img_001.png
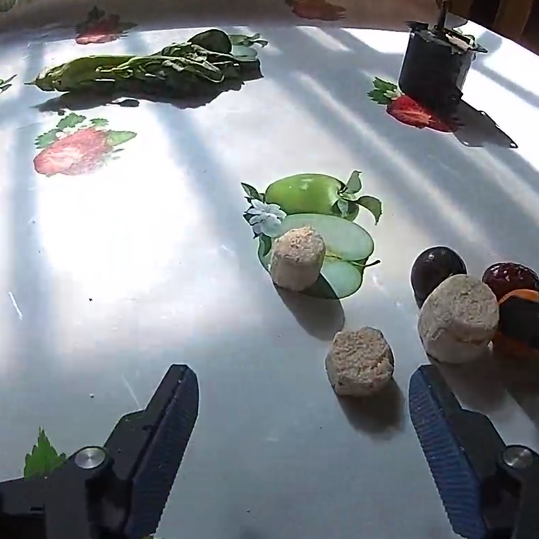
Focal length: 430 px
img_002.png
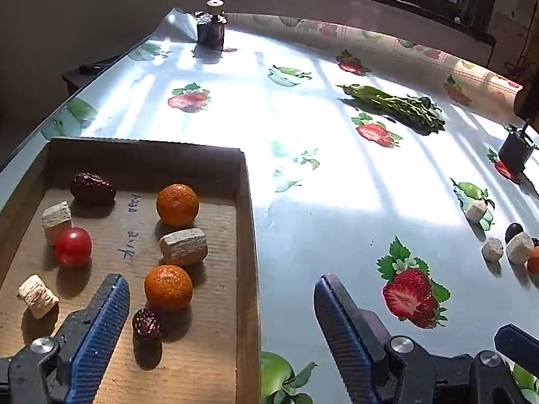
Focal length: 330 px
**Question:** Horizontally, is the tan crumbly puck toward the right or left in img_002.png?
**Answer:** left

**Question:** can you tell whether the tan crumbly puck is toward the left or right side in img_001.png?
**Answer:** right

